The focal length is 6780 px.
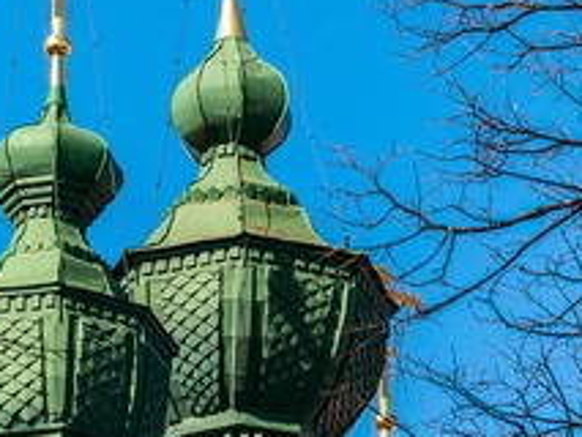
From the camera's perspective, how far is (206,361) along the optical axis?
40.7m

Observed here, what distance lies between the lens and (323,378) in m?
40.5

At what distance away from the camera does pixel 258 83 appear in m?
43.7

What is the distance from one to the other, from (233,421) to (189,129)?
152 inches

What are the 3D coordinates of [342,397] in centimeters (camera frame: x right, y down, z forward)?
(31, 107, 4053)

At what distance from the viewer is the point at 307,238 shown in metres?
41.5

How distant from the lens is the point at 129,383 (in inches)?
1543

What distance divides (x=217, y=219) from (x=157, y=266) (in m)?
0.51

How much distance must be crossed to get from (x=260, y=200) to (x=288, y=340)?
65.9 inches

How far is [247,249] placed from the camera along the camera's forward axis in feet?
134

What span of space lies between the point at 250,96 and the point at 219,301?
3012 mm

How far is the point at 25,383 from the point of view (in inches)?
1530

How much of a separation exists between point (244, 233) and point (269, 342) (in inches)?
28.6

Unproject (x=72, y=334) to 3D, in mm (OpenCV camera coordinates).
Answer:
(-1257, 668, 38993)

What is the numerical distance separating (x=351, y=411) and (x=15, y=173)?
271 cm

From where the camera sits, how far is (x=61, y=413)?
3874 centimetres

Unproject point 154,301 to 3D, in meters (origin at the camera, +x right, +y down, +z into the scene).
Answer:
(-0.83, 0.50, 41.06)

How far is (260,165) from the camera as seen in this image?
43.3m
